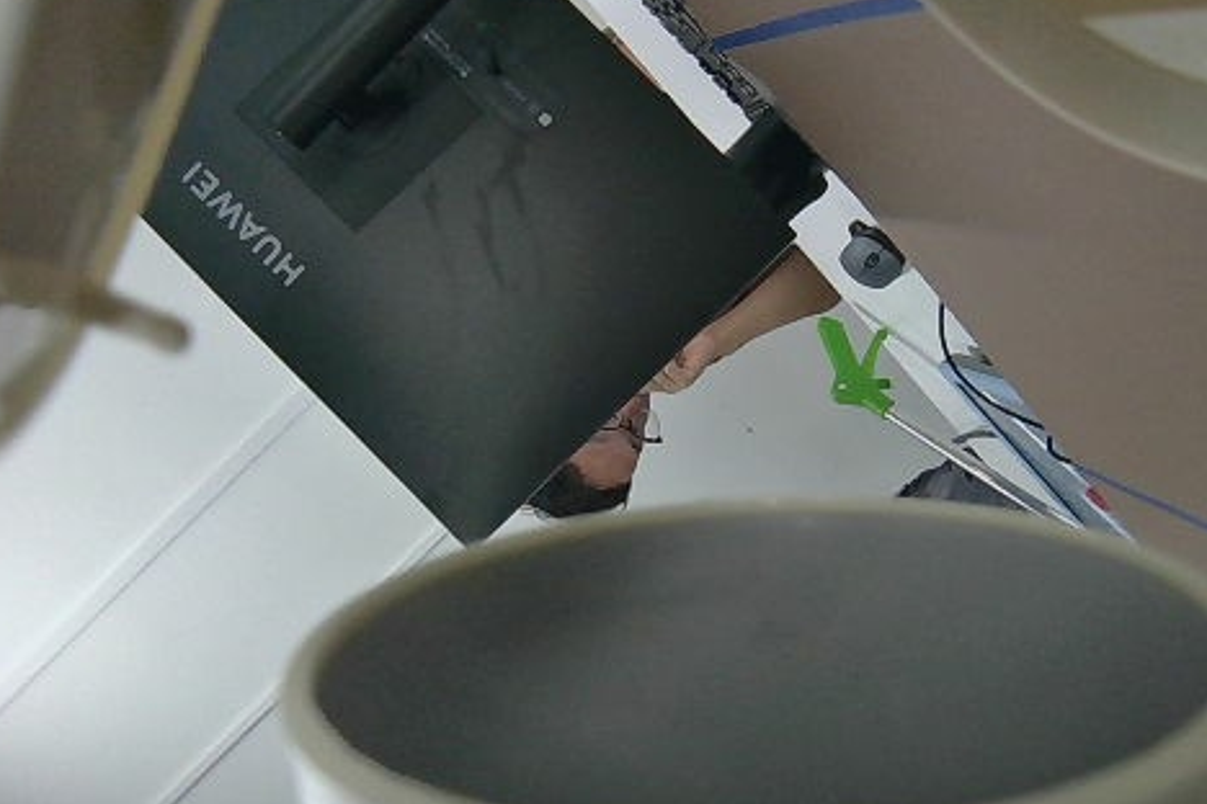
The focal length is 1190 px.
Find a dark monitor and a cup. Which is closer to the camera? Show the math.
Dark monitor: at (480, 261), depth ≈ 81.3 cm
Cup: at (762, 789), depth ≈ 14.2 cm
Compare the depths: 14.2 < 81.3
Answer: cup
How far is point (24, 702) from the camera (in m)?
2.618
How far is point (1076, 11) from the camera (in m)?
0.161
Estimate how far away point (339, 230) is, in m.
0.813
